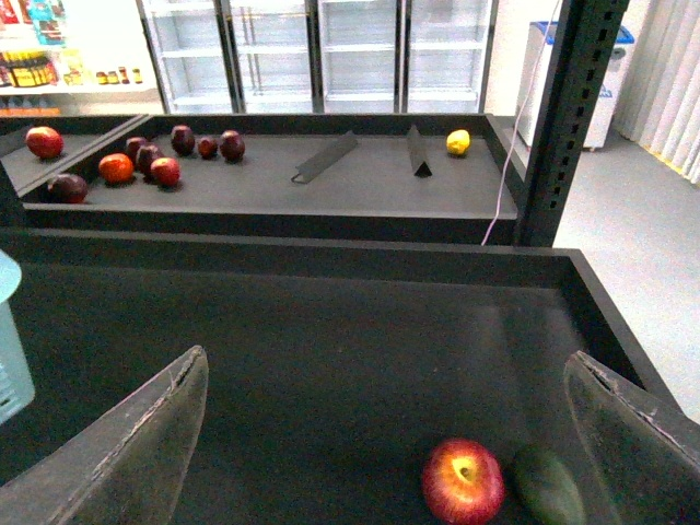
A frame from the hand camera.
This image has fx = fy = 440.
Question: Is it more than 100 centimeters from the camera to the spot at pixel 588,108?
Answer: No.

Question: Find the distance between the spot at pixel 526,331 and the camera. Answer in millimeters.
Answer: 682 millimeters.

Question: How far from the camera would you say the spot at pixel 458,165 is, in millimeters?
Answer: 1240 millimeters.

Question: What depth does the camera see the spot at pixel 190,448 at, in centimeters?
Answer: 9 centimeters.

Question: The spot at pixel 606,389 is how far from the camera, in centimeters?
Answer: 9 centimeters.

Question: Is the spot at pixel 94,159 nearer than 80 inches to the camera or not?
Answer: Yes.

